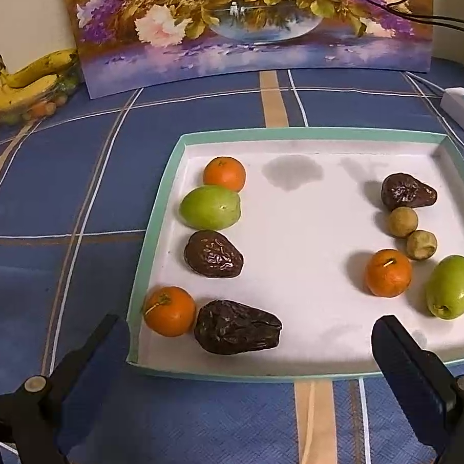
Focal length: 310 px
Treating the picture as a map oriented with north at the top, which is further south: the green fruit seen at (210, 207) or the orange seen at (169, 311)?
the orange
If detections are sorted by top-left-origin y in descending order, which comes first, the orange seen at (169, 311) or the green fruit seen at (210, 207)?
the orange
